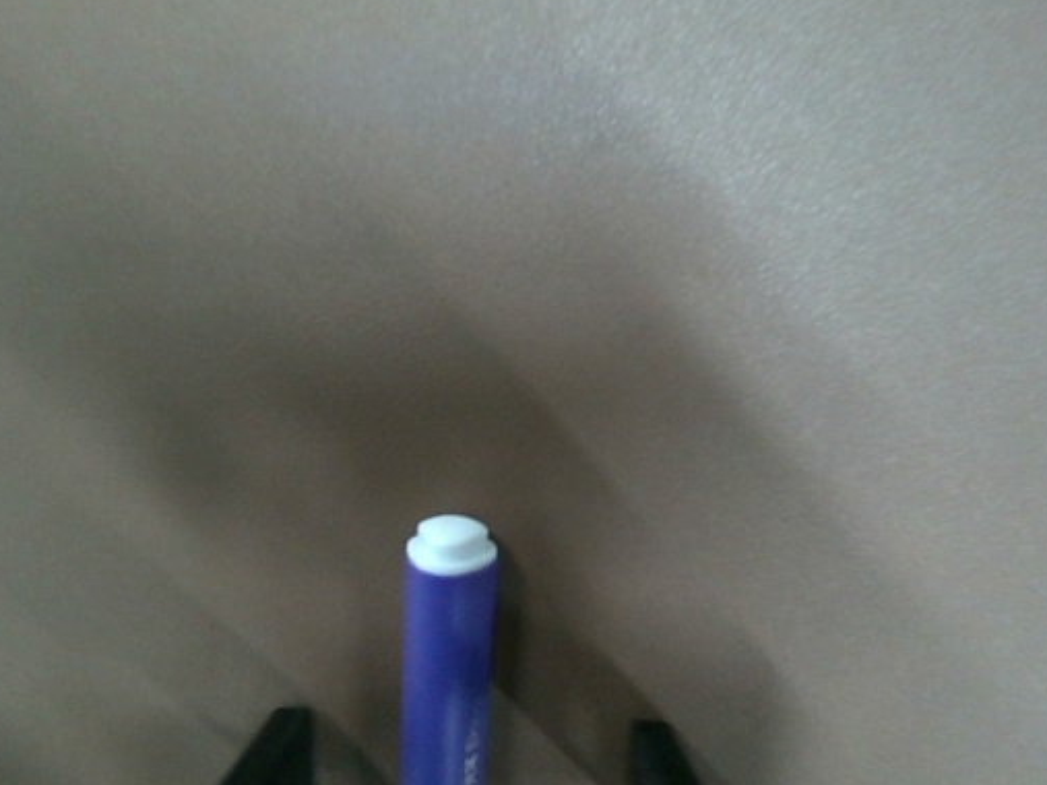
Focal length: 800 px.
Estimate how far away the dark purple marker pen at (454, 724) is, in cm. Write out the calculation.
True size ≈ 1.4 cm
Edge pixels: (401, 722), (488, 726)
Size in pixels = √((488 - 401)² + (726 - 722)²) = 87 px
Depth = focal length · true size / size in pixels = 800 · 1.4 / 87 = 12.9 cm
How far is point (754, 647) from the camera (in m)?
0.14
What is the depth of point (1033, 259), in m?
0.12
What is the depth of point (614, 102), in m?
0.12
